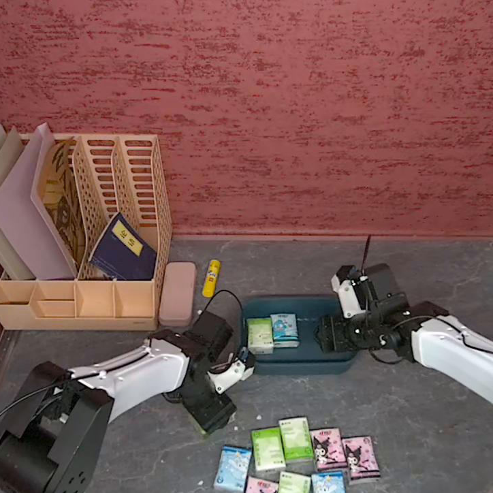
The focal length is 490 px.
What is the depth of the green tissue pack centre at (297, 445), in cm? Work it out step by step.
Opposite edges: (293, 417), (301, 473)
True size ≈ 9.7 cm
Apparent size = sqrt((301 - 293)^2 + (473 - 417)^2) = 57 px
Depth = focal length * true size / apparent size = 490 * 9.7 / 57 = 83.4 cm
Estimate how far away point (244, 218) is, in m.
1.229
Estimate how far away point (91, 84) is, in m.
0.958
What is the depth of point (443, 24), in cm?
86.8
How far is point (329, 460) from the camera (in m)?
0.858
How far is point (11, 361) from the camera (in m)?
1.029
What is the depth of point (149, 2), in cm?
83.8
